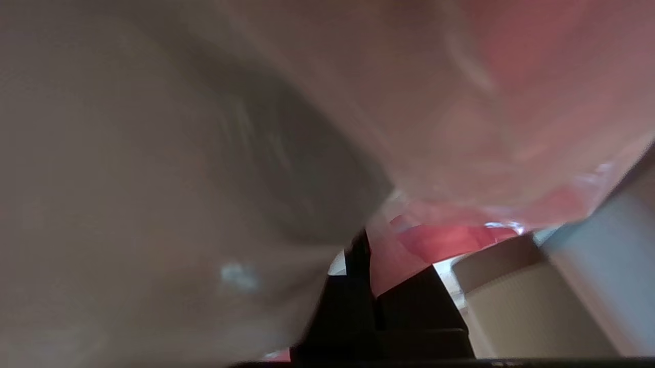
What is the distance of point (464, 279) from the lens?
87.0cm

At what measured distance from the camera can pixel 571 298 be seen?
813 millimetres

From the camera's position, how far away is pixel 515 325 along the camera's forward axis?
793mm

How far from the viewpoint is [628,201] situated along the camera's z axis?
2.221 feet

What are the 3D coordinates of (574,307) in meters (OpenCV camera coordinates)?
(0.606, 0.302, 0.801)

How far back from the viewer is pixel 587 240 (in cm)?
78.9

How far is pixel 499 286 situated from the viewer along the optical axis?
0.834 m

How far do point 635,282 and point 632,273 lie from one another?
2.2cm

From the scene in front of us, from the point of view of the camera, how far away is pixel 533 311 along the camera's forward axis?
78.8 cm

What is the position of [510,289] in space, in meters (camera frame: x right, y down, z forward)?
(0.454, 0.258, 0.814)

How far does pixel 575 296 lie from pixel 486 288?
0.215 metres

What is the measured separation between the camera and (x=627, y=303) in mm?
723

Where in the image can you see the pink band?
(460, 240)
